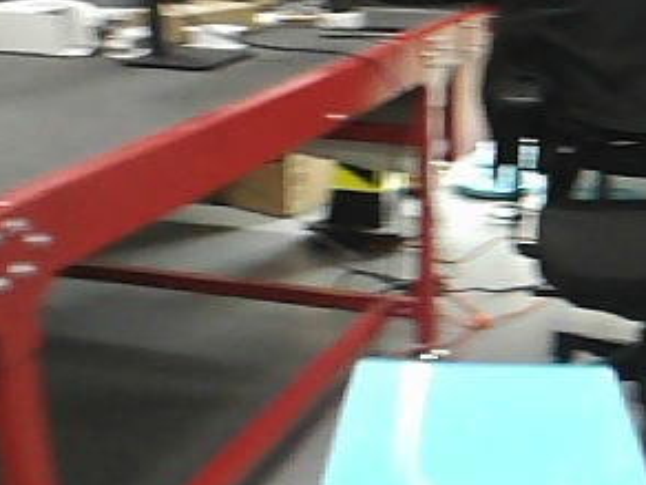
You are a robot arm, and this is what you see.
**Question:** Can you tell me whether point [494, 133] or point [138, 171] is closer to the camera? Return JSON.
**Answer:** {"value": "point [138, 171]"}

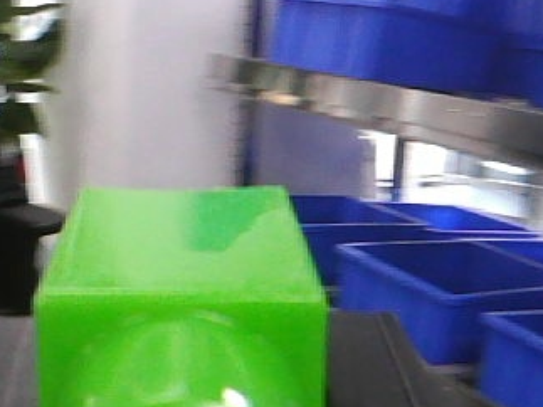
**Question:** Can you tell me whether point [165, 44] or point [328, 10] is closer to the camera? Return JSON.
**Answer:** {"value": "point [328, 10]"}

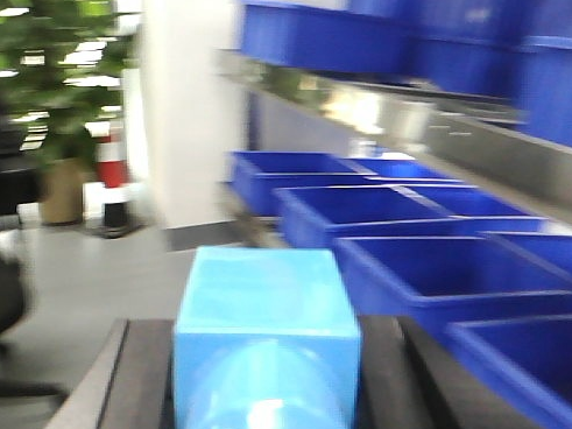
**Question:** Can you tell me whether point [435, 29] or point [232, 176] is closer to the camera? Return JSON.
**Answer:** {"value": "point [435, 29]"}

